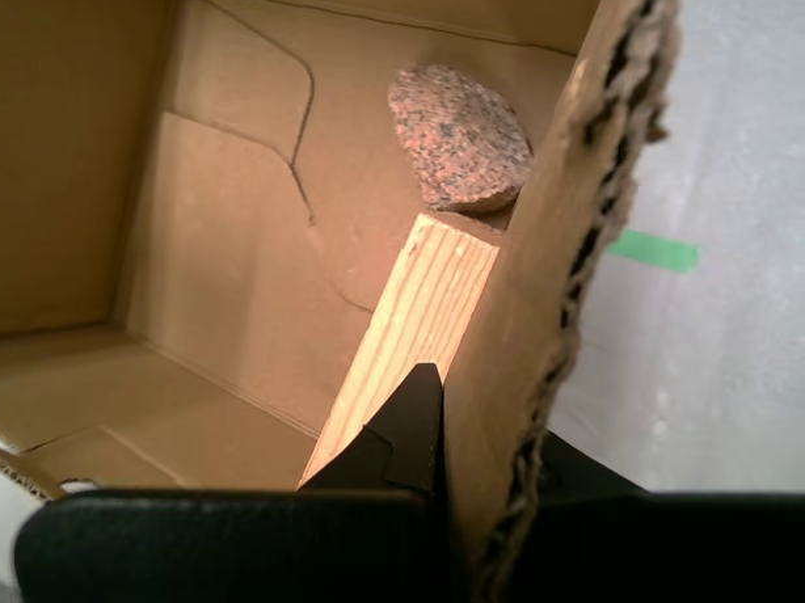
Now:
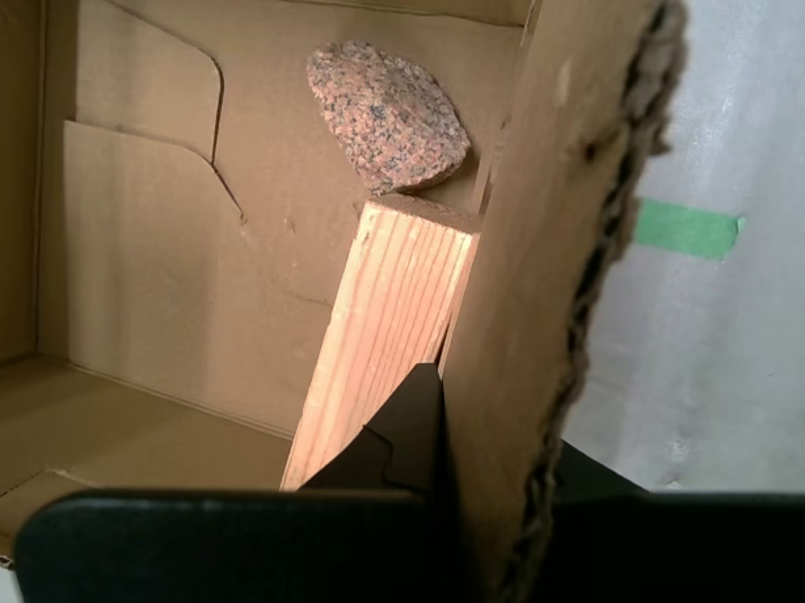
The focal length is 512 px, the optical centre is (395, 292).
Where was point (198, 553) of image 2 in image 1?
on the gripper
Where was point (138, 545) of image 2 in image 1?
on the gripper
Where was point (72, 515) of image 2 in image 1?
on the gripper
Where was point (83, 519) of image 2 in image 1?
on the gripper
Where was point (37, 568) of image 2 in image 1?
on the gripper
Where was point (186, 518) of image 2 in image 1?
on the gripper
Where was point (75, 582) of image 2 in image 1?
on the gripper
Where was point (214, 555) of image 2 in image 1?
on the gripper
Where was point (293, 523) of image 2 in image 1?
on the gripper
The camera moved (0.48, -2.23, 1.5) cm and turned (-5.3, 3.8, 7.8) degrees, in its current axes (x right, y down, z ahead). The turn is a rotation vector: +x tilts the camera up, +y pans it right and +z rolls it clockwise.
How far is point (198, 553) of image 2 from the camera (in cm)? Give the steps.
Same point in image 1: it moves with the camera, so can't triangulate
Depth by eye: about 3.5 cm
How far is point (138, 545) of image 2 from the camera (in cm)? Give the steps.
Same point in image 1: it moves with the camera, so can't triangulate
Depth by eye: about 3.5 cm
